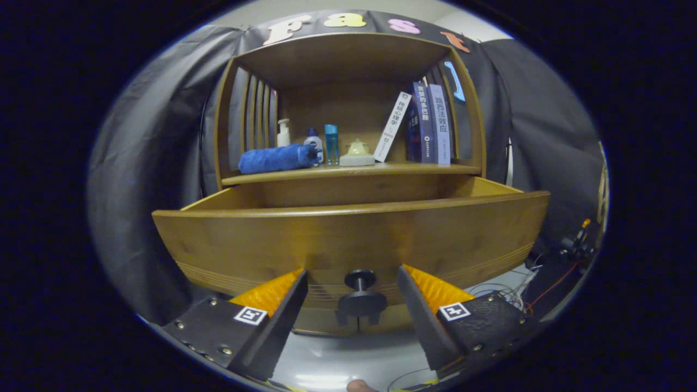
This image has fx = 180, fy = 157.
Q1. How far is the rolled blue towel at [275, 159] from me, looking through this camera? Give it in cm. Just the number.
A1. 33.2

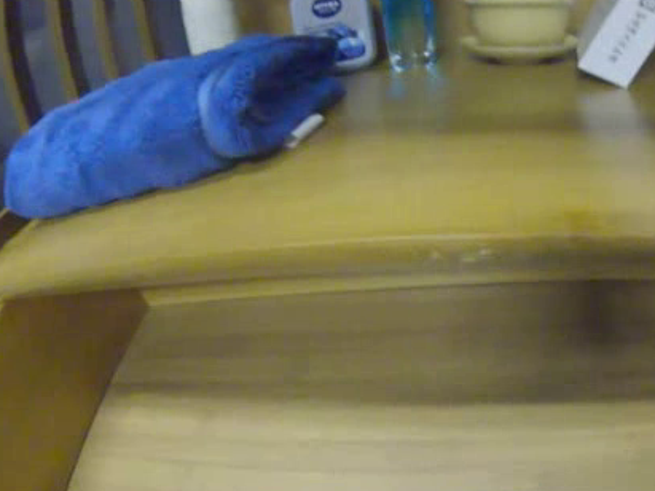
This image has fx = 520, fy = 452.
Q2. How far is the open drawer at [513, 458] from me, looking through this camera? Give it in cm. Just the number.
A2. 19.9

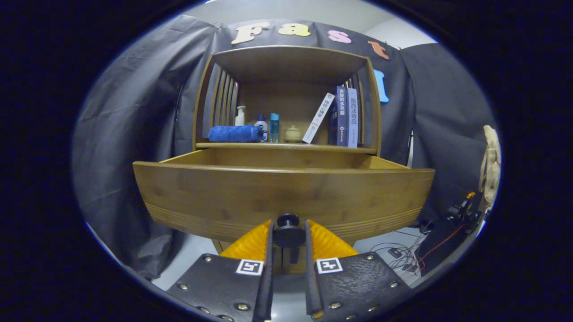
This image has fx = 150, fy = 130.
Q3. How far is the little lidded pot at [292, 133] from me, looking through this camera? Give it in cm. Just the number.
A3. 60.1

